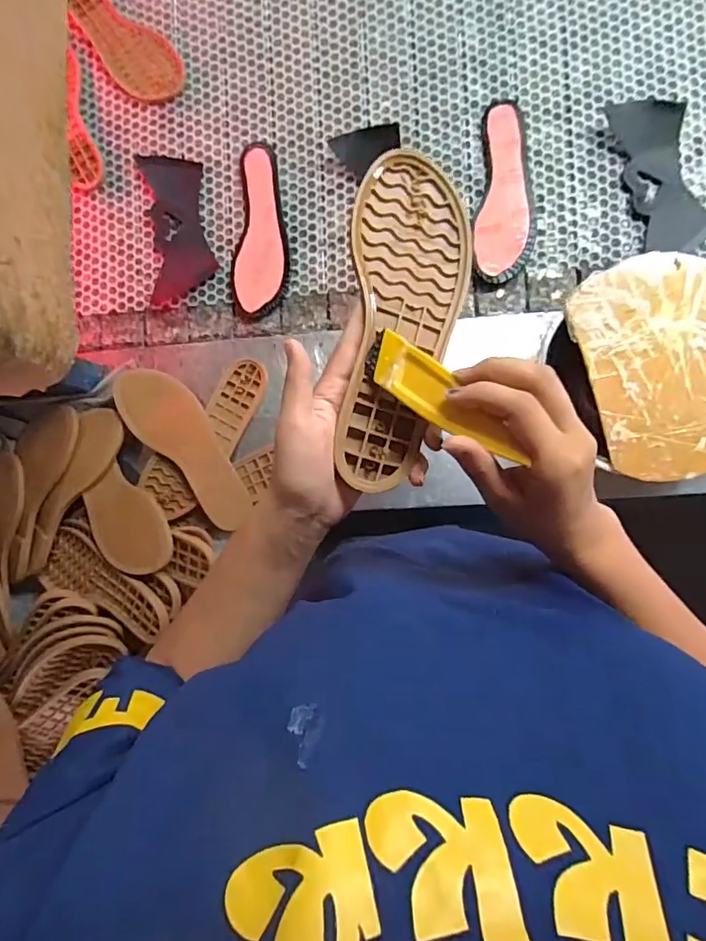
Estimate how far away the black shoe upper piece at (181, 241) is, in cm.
72.8
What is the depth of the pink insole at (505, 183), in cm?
68.0
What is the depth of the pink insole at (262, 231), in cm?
71.2
